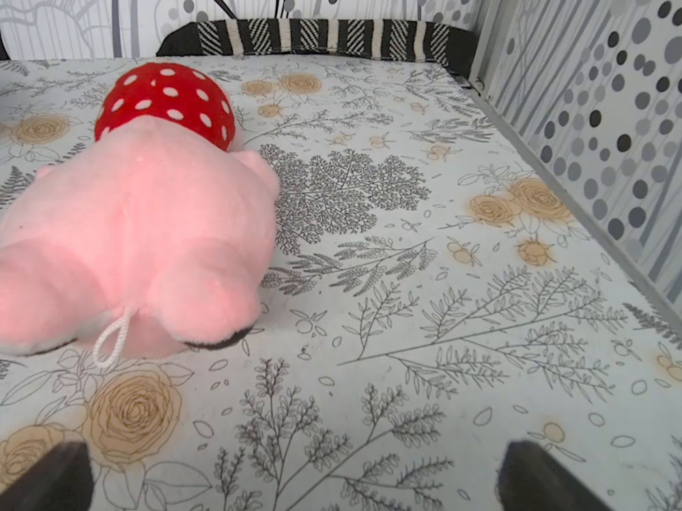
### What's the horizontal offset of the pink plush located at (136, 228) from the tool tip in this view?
56 millimeters to the left.

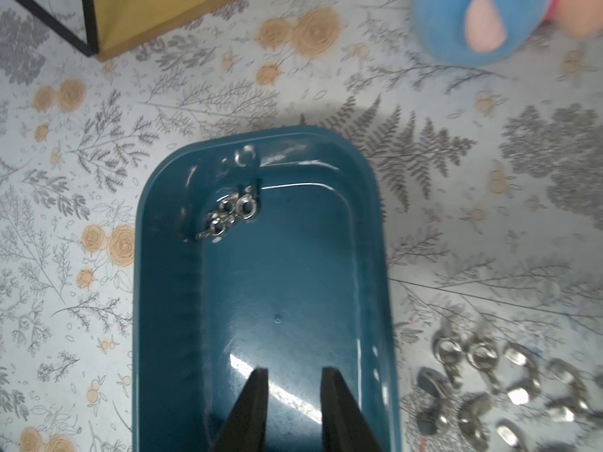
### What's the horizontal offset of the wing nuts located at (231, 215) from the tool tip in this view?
57 millimeters to the left.

